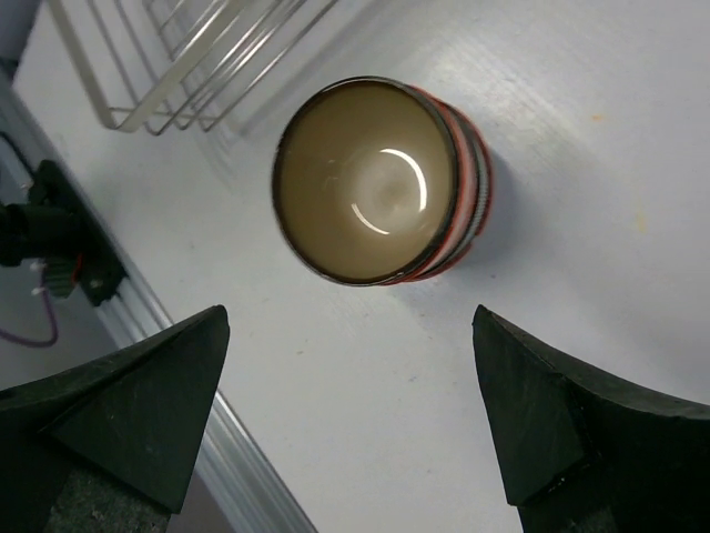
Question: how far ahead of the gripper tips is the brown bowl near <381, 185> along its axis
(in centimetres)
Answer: About 14 cm

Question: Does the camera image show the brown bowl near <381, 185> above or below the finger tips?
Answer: Above

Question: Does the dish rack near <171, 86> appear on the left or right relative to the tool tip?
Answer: Left

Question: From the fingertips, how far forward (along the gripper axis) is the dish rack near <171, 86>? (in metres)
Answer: About 0.21 m

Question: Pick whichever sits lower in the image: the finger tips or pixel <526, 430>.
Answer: Pixel <526, 430>

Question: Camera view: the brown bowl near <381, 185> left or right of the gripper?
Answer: Right

